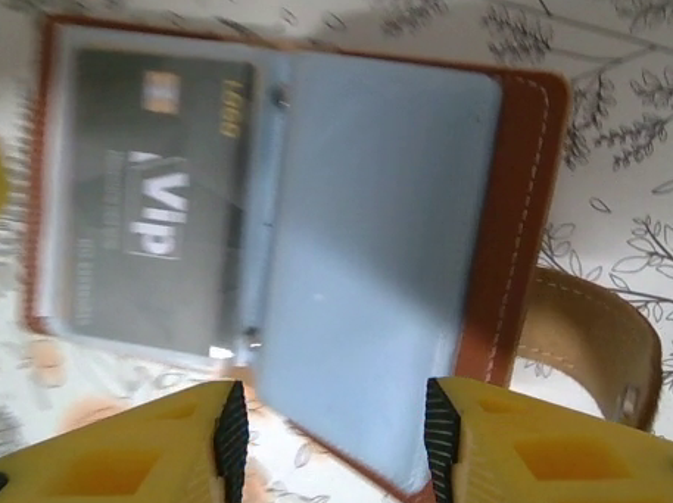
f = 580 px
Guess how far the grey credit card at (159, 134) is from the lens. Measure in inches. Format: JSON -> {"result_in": 6.4}
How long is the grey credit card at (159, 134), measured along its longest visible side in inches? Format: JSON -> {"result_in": 3.4}
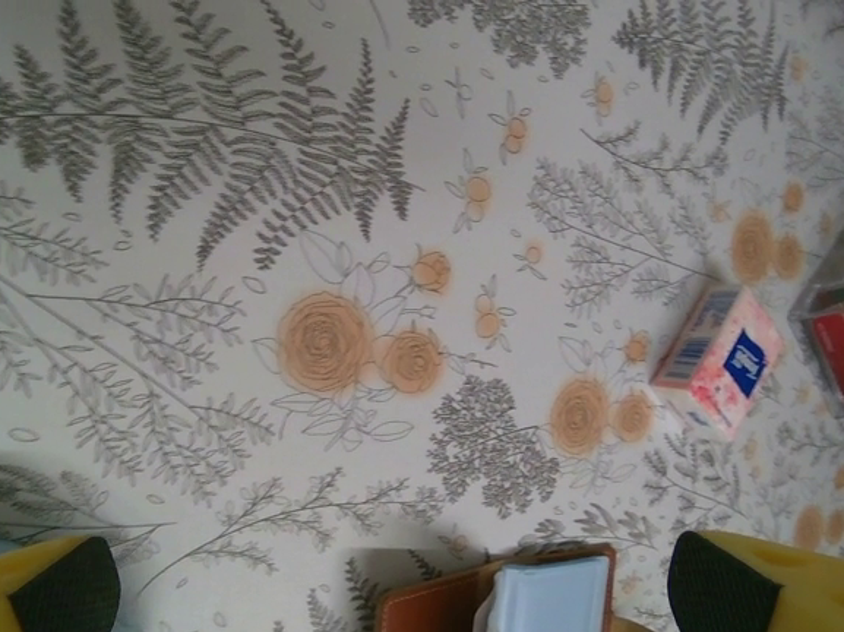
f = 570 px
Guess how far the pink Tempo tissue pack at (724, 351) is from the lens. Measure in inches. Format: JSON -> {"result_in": 12.0}
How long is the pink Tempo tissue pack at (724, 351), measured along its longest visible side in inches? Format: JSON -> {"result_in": 3.0}
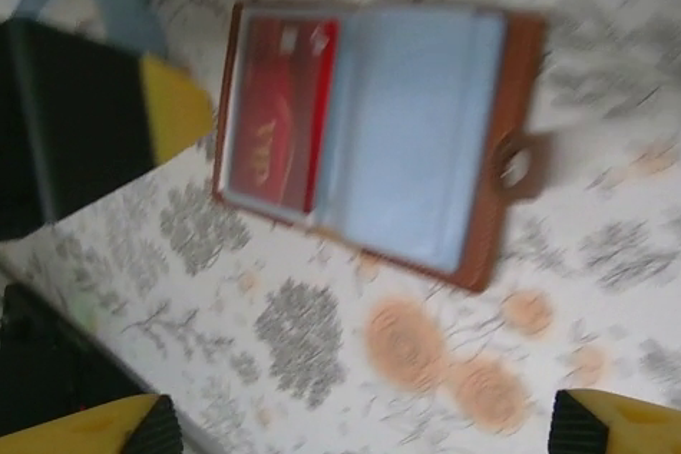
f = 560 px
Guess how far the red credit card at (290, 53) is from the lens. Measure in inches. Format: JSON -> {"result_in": 9.9}
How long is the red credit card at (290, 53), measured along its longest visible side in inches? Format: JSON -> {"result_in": 3.3}
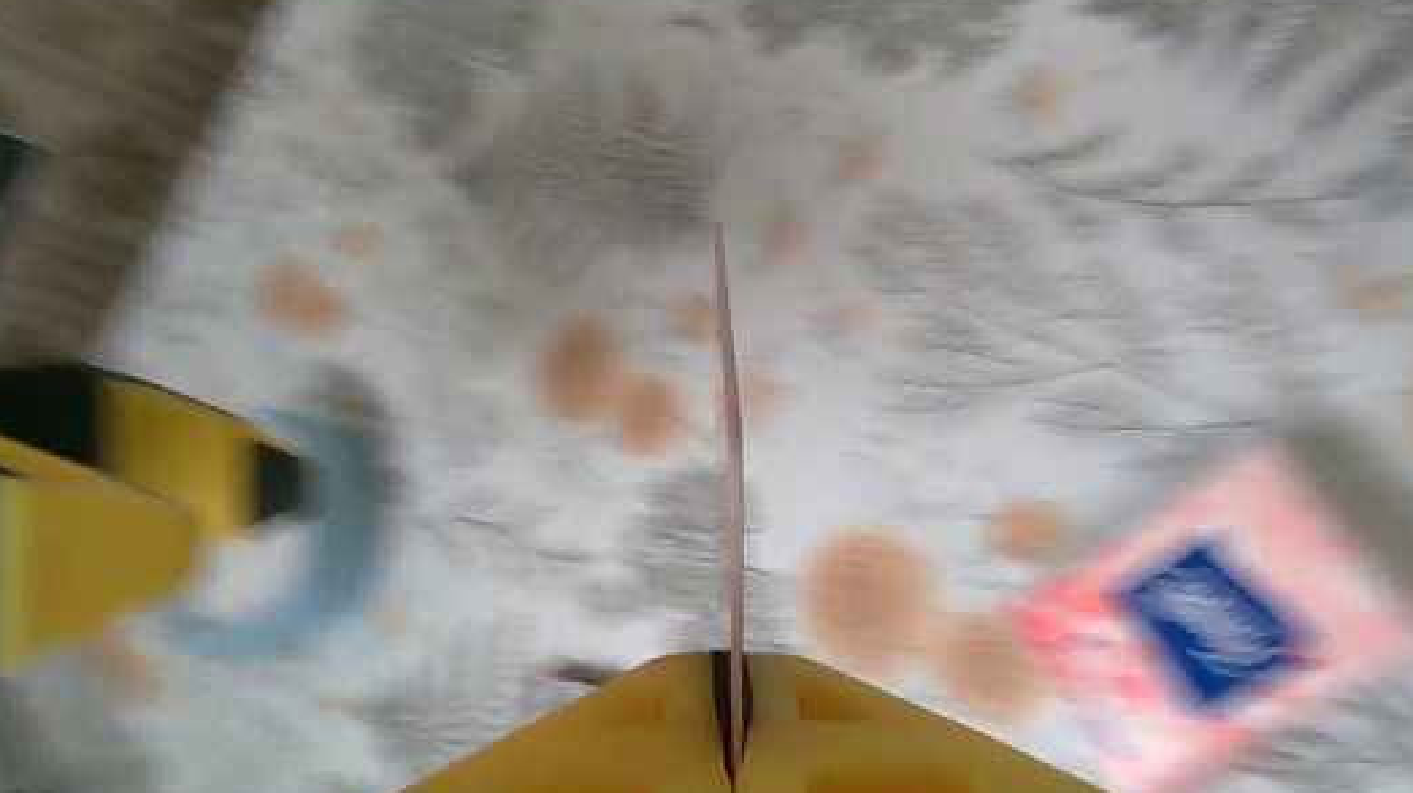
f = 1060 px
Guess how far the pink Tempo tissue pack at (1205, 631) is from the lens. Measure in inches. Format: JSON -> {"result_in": 9.2}
